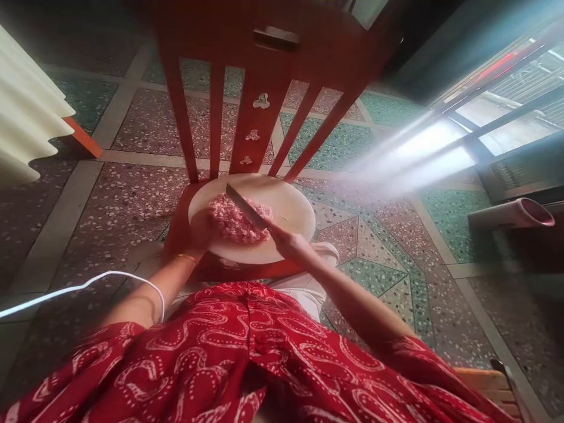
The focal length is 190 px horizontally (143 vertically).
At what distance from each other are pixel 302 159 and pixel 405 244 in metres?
1.23

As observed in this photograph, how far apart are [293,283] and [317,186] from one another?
0.95 metres

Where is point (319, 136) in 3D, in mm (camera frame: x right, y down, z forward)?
(100, -269, 511)

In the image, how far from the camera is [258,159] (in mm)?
572

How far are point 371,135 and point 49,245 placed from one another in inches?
100.49

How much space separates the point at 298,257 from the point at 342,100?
466 mm

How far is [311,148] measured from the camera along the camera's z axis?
0.54 meters

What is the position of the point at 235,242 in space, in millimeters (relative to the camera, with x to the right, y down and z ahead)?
(-123, 106, 475)

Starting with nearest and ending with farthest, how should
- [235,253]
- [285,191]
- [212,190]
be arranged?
1. [235,253]
2. [212,190]
3. [285,191]

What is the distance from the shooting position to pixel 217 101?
0.39 metres

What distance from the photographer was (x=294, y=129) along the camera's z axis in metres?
0.49

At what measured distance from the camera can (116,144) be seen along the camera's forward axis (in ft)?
3.13

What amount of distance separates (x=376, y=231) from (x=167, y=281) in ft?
4.31

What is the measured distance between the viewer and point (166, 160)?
1012mm

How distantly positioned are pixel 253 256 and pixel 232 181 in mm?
310

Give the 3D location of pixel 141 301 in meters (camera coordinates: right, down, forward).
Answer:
(-0.211, 0.180, 0.258)

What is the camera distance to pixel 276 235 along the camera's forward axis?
363 millimetres

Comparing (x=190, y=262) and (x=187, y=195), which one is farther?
(x=187, y=195)

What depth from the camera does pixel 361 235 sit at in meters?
1.26

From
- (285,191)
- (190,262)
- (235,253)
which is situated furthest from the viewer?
(285,191)

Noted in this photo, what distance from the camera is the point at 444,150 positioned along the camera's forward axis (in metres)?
2.42

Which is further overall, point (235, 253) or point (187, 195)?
point (187, 195)

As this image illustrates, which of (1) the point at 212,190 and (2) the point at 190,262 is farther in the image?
(1) the point at 212,190
